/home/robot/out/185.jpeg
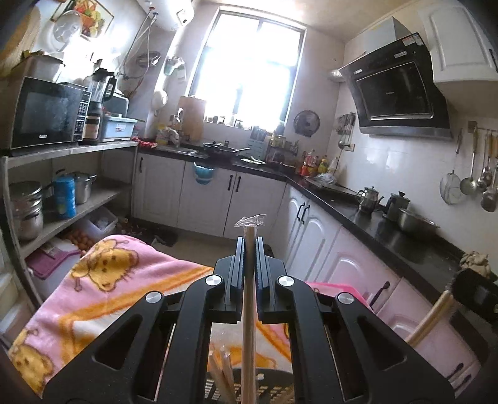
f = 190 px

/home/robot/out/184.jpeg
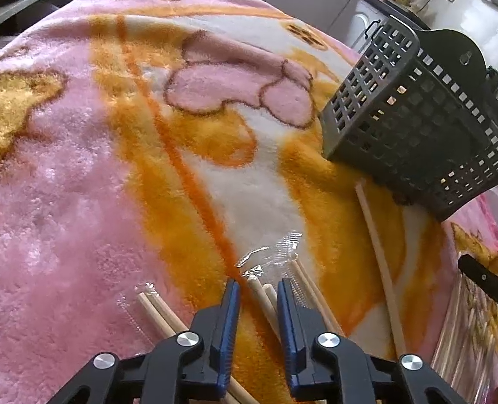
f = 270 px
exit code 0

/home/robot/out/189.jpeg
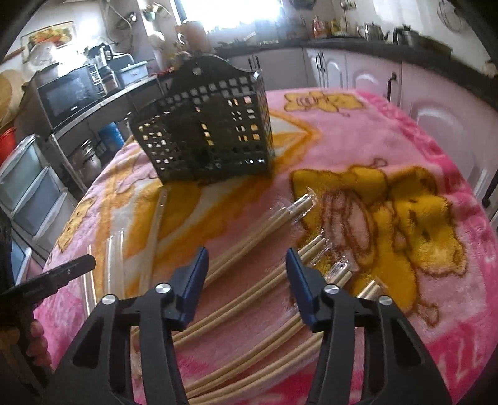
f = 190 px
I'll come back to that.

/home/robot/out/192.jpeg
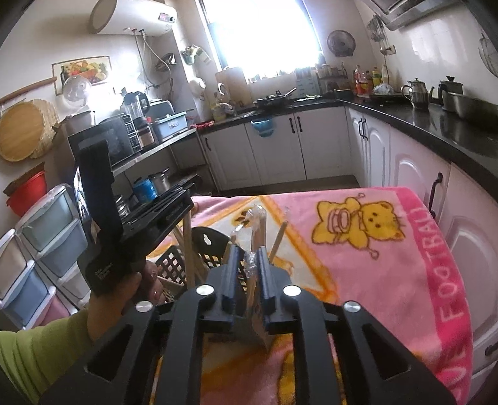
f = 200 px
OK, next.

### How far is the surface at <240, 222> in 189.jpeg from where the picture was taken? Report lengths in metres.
0.20 metres

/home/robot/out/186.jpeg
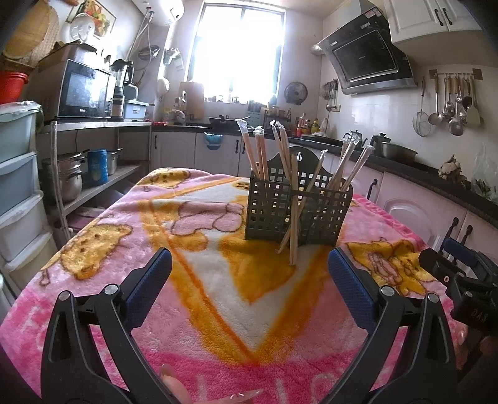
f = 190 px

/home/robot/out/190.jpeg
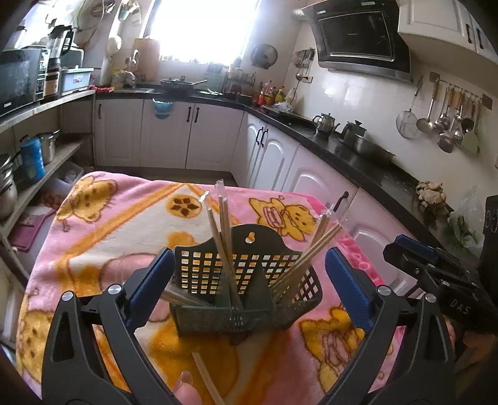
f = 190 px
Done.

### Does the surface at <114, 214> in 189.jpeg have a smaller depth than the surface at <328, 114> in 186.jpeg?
yes

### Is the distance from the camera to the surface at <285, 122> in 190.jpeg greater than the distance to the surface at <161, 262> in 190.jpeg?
yes

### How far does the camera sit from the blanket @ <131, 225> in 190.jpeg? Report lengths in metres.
0.36 metres

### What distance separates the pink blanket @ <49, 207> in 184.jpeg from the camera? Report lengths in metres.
0.10 metres

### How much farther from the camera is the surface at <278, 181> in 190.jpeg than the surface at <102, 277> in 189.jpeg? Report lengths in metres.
0.85 metres

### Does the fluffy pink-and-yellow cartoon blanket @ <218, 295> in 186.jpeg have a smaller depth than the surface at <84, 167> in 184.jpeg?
no

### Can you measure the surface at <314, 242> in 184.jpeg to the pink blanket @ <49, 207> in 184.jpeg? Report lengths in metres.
0.14 metres

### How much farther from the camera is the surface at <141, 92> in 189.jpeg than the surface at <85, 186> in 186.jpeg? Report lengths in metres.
0.60 metres

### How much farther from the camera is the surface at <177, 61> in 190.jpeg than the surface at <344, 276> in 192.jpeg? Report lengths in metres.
1.19 metres

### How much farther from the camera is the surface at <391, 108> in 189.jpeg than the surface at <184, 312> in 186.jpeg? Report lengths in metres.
0.15 metres

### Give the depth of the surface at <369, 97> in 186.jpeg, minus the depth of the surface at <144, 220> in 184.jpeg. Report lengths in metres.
1.10 metres

